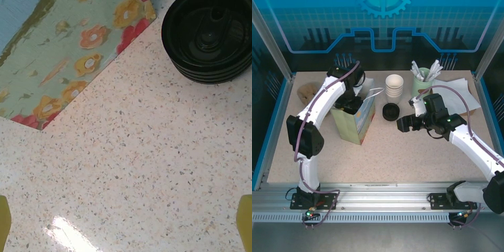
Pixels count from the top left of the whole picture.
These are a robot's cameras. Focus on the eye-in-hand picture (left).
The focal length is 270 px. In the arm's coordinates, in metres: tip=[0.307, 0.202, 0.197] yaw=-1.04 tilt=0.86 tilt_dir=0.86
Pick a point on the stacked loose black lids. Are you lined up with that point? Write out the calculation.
Stacked loose black lids: pixel (212, 30)
Where the gripper would land if lowered straight down: (190, 204)
Gap right in the picture ≈ 0.043 m
Gap up in the picture ≈ 0.159 m
Picture right, in the arm's axes = (cos(yaw), sin(yaw)) = (cos(-1.04), sin(-1.04)) = (0.506, -0.862)
Picture up, in the arm's axes = (-sin(yaw), cos(yaw)) = (0.862, 0.506)
Move = gap right × picture right + gap up × picture up = 0.043 × (0.506, -0.862) + 0.159 × (0.862, 0.506) = (0.159, 0.043) m
New position = tip + move = (0.307, 0.202) + (0.159, 0.043) = (0.466, 0.245) m
Distance to move = √(0.159² + 0.043²) = 0.165 m
Lined up (within 0.02 m)? 0.165 ≥ 0.02, so no
